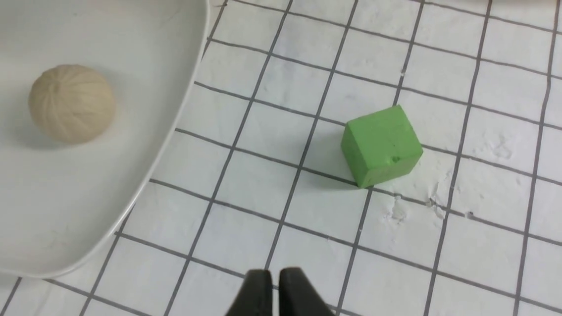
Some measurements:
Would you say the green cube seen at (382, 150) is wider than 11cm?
No.
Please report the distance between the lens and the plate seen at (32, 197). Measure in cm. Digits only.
28.9
